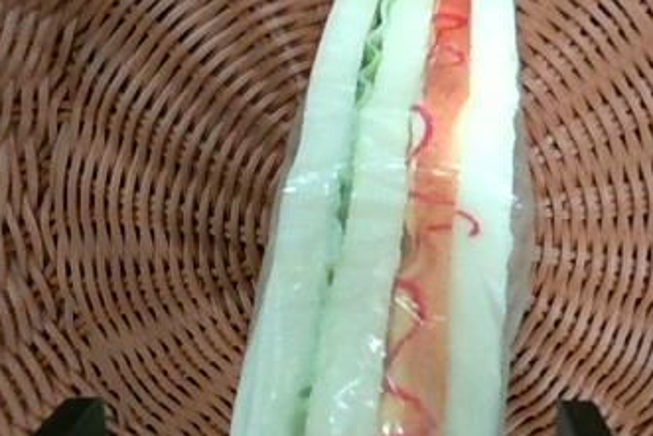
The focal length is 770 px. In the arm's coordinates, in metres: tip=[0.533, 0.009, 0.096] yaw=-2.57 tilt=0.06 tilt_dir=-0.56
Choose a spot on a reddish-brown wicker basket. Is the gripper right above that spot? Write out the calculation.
Reddish-brown wicker basket: at (14, 158)
Spot straight below the gripper: (337, 411)
Offset right in the picture ≈ -0.106 m
Offset up in the picture ≈ 0.047 m
Picture right, in the arm's axes = (cos(yaw), sin(yaw)) = (cos(-2.57), sin(-2.57)) = (-0.841, -0.541)
Picture up, in the arm's axes = (-sin(yaw), cos(yaw)) = (0.541, -0.841)
Move = offset right × picture right + offset up × picture up = -0.106 × (-0.841, -0.541) + 0.047 × (0.541, -0.841) = (0.115, 0.018) m
New position = tip + move = (0.533, 0.009) + (0.115, 0.018) = (0.648, 0.027) m
Length of the move = √(0.115² + 0.018²) = 0.116 m
Lined up (within 0.02 m)? 0.116 ≥ 0.02, so no
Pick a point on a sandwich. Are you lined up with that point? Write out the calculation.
Sandwich: at (389, 275)
Spot straight below the gripper: (337, 411)
Offset right in the picture ≈ 0.012 m
Offset up in the picture ≈ 0.032 m
Picture right, in the arm's axes = (cos(yaw), sin(yaw)) = (cos(-2.57), sin(-2.57)) = (-0.841, -0.541)
Picture up, in the arm's axes = (-sin(yaw), cos(yaw)) = (0.541, -0.841)
Move = offset right × picture right + offset up × picture up = 0.012 × (-0.841, -0.541) + 0.032 × (0.541, -0.841) = (0.007, -0.033) m
New position = tip + move = (0.533, 0.009) + (0.007, -0.033) = (0.540, -0.024) m
Length of the move = √(0.007² + (-0.033)²) = 0.034 m
Lined up (within 0.02 m)? 0.034 ≥ 0.02, so no
